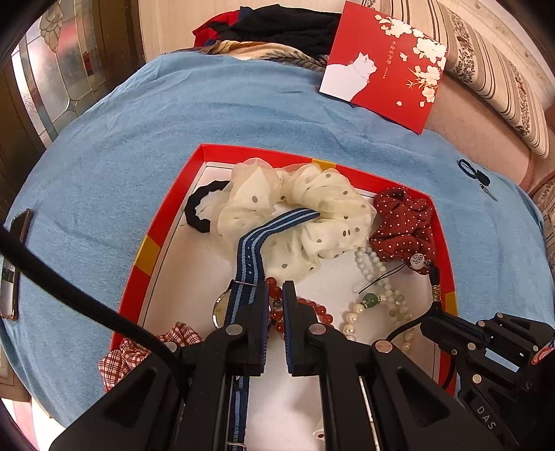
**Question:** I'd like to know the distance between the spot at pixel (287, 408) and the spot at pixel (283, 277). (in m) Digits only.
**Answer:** 0.095

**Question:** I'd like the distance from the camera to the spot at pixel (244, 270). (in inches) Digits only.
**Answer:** 5.5

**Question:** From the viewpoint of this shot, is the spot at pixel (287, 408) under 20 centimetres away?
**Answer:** Yes

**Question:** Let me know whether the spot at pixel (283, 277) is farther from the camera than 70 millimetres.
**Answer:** Yes

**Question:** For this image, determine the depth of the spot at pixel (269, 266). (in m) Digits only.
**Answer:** 0.139

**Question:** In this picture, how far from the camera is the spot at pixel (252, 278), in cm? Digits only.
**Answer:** 13.7

